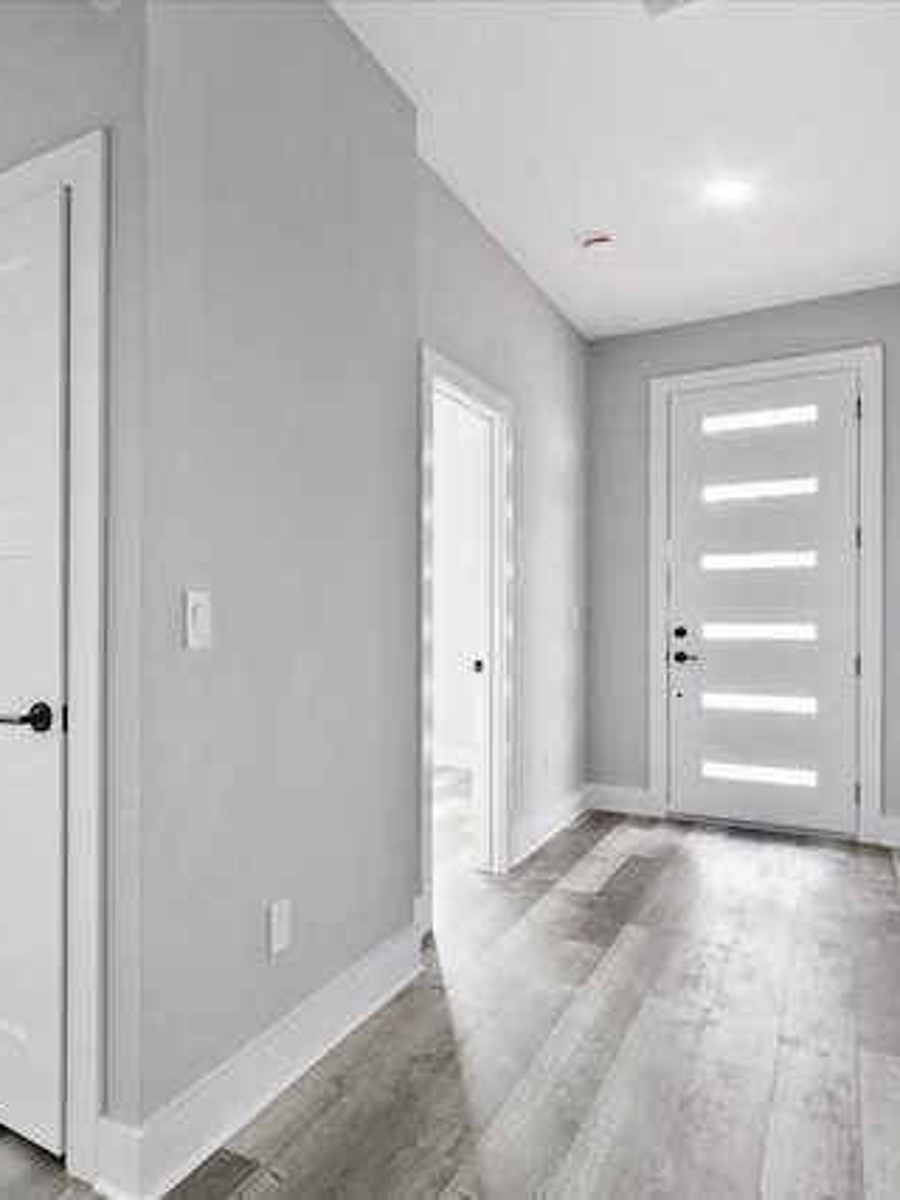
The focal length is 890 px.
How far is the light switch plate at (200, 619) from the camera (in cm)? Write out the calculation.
Opposite edges: (198, 590), (198, 649)
Real size: about 12.4 cm
Size in the image = 649 - 590 = 59 px
Distance = focal length * real size / size in the image = 890 * 12.4 / 59 = 187.1 cm
